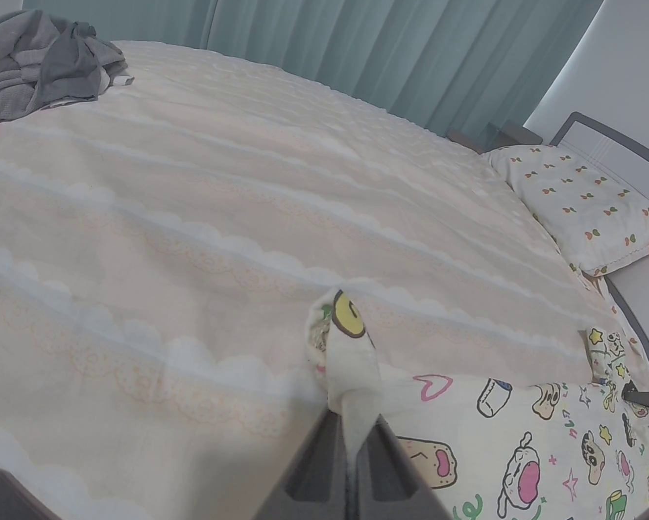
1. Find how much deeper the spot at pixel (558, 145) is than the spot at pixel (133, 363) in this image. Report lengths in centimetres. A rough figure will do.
70
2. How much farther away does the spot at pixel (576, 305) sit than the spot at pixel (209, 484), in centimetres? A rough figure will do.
23
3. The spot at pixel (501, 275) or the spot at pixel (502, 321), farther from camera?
spot at pixel (501, 275)
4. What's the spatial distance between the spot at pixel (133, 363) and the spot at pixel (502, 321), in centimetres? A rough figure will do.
27
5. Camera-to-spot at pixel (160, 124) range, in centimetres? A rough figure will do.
25
